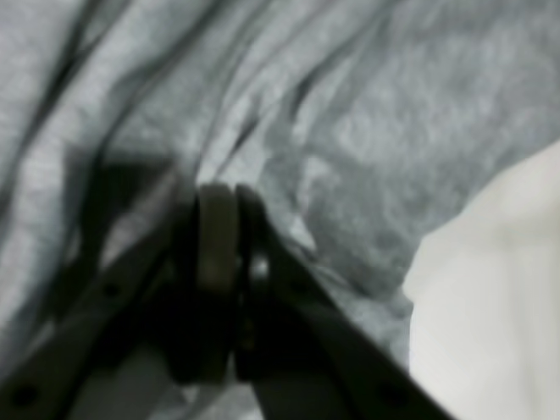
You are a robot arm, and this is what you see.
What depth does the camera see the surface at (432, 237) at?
around 18.7 cm
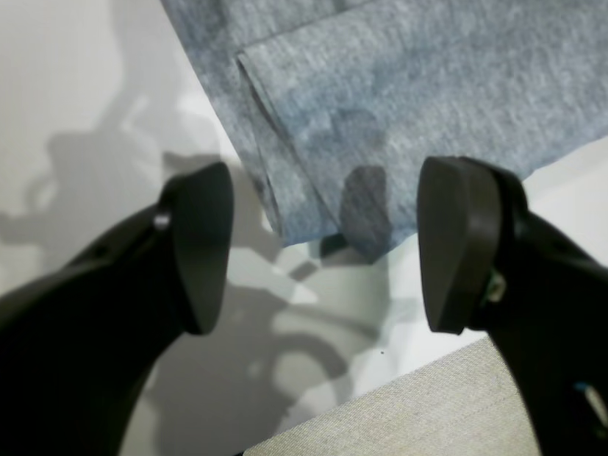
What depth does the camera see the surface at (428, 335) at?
around 20.8 cm
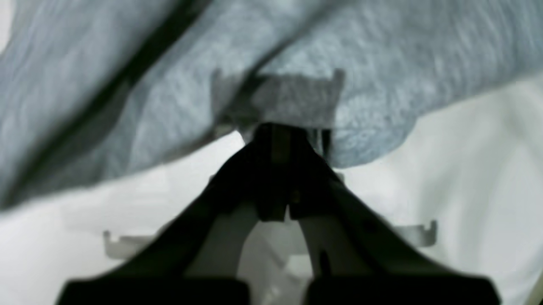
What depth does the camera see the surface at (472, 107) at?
around 12.0 cm
